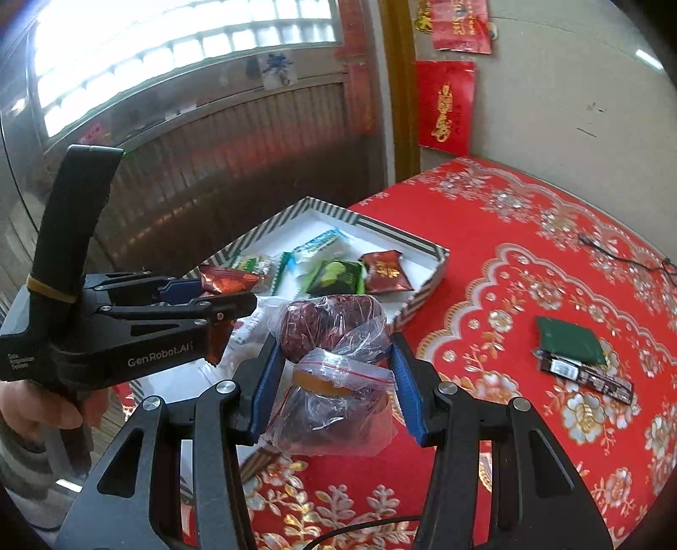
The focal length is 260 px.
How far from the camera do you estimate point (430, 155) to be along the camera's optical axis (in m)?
0.663

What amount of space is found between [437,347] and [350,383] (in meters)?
0.157

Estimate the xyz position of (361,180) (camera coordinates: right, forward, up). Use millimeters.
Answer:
(73, 680, 266)

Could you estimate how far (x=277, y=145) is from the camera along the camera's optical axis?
0.475 meters

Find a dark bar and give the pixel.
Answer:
(593,376)

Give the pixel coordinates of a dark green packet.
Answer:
(568, 338)

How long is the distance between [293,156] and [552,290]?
1.720 feet

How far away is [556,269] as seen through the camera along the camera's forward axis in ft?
0.815

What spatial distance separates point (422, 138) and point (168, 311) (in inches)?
28.97

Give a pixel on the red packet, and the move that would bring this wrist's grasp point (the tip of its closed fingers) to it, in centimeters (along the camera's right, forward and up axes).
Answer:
[228, 281], offset (-7.9, 5.1, 3.3)

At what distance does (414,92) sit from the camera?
55.2cm

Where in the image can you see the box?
(381, 228)

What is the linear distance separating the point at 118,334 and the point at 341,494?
0.564 ft

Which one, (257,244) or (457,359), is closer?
(457,359)

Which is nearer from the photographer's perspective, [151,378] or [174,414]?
[174,414]

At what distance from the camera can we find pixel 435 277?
24.1cm

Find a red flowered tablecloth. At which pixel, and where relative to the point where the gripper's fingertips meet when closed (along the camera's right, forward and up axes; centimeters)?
(528, 236), offset (28.1, 17.1, 9.5)

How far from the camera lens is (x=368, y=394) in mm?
88

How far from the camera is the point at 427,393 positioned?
0.241ft

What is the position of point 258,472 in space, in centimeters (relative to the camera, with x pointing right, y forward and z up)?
(-5.9, 15.2, -15.0)

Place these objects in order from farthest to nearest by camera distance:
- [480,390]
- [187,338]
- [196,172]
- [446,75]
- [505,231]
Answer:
1. [446,75]
2. [196,172]
3. [505,231]
4. [480,390]
5. [187,338]

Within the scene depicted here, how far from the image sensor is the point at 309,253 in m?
0.294
